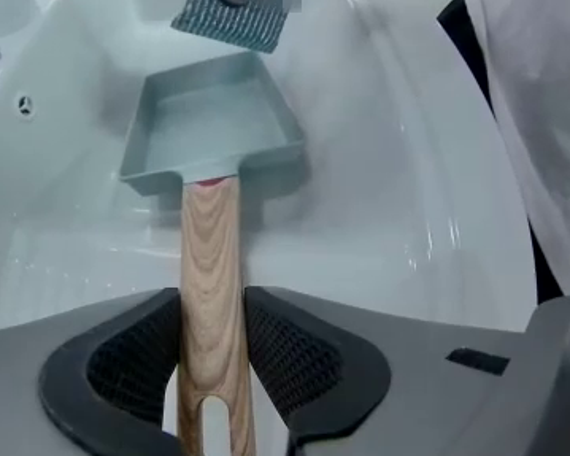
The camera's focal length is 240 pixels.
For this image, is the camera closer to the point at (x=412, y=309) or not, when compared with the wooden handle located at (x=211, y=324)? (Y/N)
N
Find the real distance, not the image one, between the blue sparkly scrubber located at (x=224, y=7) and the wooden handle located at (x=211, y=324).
19.5 centimetres
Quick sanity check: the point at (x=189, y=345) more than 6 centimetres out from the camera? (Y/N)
Y
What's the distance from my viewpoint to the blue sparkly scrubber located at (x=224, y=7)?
11.9 centimetres
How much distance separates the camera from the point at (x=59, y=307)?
11.0 centimetres
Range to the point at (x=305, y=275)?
13.6 centimetres
